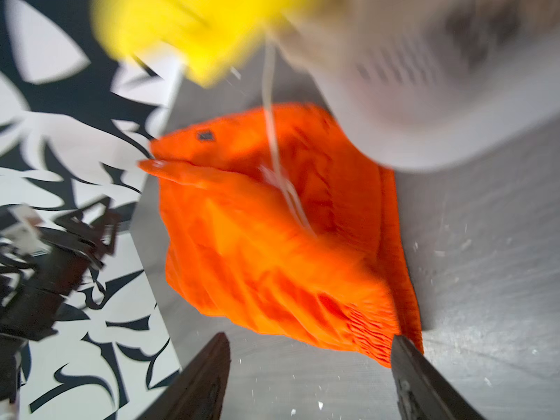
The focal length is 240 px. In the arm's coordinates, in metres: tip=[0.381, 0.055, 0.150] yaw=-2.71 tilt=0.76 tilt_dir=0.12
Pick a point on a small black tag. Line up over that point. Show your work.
Small black tag: at (204, 134)
Going straight down, the gripper lands at: (418, 245)
Error right in the image ≈ -0.309 m
Error up in the image ≈ 0.089 m
Image right, in the arm's axes = (cos(yaw), sin(yaw)) = (cos(-2.71), sin(-2.71)) = (-0.908, -0.418)
Image up, in the arm's axes = (-sin(yaw), cos(yaw)) = (0.418, -0.908)
Move = error right × image right + error up × image up = -0.309 × (-0.908, -0.418) + 0.089 × (0.418, -0.908) = (0.318, 0.048) m
Target = tip + move = (0.381, 0.055) + (0.318, 0.048) = (0.699, 0.103) m
Distance to move = √(0.318² + 0.048²) = 0.322 m
Already lined up (within 0.02 m)? 0.322 ≥ 0.02, so no
